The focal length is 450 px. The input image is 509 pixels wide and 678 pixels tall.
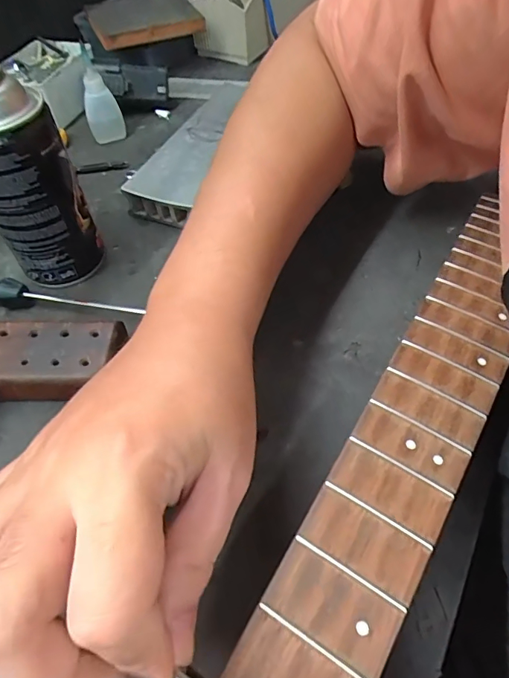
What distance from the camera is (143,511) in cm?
14.2

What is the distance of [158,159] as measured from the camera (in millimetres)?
405

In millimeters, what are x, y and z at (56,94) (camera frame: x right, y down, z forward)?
(-208, -258, 477)

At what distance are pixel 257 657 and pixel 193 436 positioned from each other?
3.46 inches

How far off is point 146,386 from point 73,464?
3.7 cm

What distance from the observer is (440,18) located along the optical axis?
233mm

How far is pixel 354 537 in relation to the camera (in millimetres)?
198

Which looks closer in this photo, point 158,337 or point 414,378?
point 158,337

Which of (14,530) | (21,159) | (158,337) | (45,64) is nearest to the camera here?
(14,530)

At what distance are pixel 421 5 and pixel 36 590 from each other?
30.5cm

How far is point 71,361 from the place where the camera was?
0.915ft

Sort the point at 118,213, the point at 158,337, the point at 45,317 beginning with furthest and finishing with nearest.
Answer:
the point at 118,213, the point at 45,317, the point at 158,337

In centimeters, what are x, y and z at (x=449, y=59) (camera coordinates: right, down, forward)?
(10.3, -14.8, 24.0)

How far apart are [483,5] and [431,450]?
21.6 cm

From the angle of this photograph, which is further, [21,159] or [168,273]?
[21,159]

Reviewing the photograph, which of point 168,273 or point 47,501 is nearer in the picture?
point 47,501

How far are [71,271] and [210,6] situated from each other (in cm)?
38.8

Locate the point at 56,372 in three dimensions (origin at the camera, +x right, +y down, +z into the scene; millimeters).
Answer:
(-121, 21, 277)

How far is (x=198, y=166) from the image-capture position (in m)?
0.39

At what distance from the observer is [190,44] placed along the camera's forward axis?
562 mm

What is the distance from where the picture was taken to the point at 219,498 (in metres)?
0.18

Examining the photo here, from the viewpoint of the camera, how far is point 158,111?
494mm

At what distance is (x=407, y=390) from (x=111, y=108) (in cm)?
40.3
